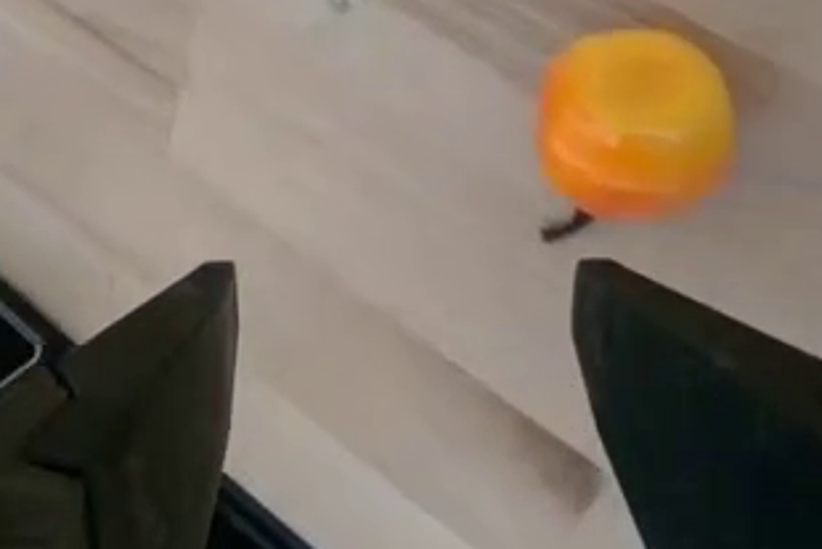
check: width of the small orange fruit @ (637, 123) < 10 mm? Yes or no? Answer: No.
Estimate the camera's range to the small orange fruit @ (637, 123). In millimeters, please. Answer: That's 129 mm.
